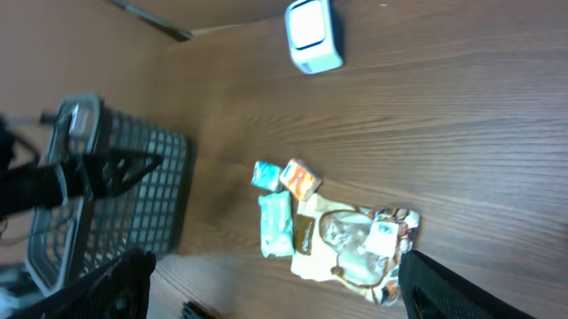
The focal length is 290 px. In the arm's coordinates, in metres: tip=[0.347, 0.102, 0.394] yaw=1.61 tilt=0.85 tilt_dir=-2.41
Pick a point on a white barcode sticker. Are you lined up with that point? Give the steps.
White barcode sticker: pixel (382, 238)
Going straight down, the gripper lands at: (445, 226)
Gap right in the picture ≈ -0.084 m
Gap up in the picture ≈ -0.020 m
Picture right, in the arm's axes = (cos(yaw), sin(yaw)) = (cos(1.61), sin(1.61)) = (-0.039, 0.999)
Picture up, in the arm's axes = (-sin(yaw), cos(yaw)) = (-0.999, -0.039)
Move = gap right × picture right + gap up × picture up = -0.084 × (-0.039, 0.999) + (-0.020) × (-0.999, -0.039) = (0.023, -0.083) m
Target = tip + move = (0.347, 0.102) + (0.023, -0.083) = (0.370, 0.019) m
Distance to move = √(0.023² + (-0.083)²) = 0.086 m
Lined up (within 0.02 m)? 0.086 ≥ 0.02, so no
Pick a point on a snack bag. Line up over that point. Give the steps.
Snack bag: pixel (353, 239)
Going straight down, the gripper lands at: (445, 226)
Gap right in the picture ≈ -0.132 m
Gap up in the picture ≈ -0.025 m
Picture right, in the arm's axes = (cos(yaw), sin(yaw)) = (cos(1.61), sin(1.61)) = (-0.039, 0.999)
Picture up, in the arm's axes = (-sin(yaw), cos(yaw)) = (-0.999, -0.039)
Move = gap right × picture right + gap up × picture up = -0.132 × (-0.039, 0.999) + (-0.025) × (-0.999, -0.039) = (0.030, -0.131) m
Target = tip + move = (0.347, 0.102) + (0.030, -0.131) = (0.377, -0.029) m
Distance to move = √(0.030² + (-0.131)²) = 0.134 m
Lined up before moving (within 0.02 m)? 0.134 ≥ 0.02, so no
